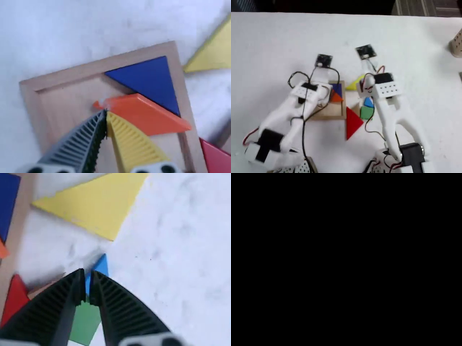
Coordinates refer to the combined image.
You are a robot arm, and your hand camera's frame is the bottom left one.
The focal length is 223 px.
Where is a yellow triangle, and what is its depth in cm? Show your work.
Position in the image: (95, 203)
Edge pixels: (93, 178), (115, 237)
Size in pixels = √((115 - 93)² + (237 - 178)²) = 63 px
Actual size ≈ 4.7 cm
Depth = focal length × actual size / size in pixels = 223 × 4.7 / 63 = 16.6 cm
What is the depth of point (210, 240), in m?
0.18
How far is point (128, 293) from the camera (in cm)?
10.9
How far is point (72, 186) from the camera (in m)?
0.17
